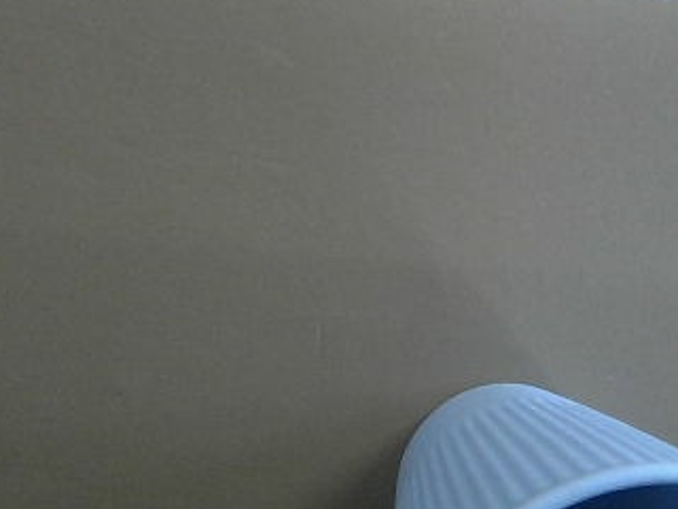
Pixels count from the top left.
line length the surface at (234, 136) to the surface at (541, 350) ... 0.097 m
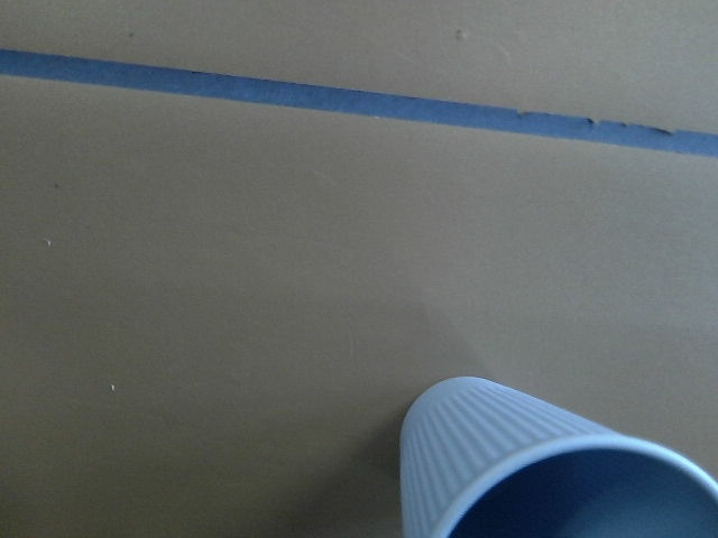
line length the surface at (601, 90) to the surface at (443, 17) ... 0.074 m
